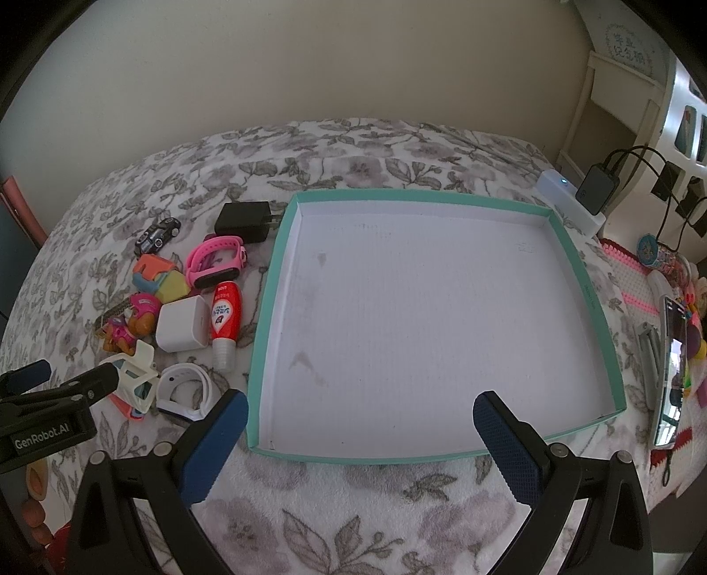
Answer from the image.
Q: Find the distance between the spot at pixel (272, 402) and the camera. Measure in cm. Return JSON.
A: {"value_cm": 17.8}
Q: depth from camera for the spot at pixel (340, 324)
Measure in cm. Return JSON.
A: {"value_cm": 20.9}
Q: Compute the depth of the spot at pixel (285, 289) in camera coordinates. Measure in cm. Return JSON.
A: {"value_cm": 22.4}
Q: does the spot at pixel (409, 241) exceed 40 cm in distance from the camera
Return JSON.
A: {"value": false}
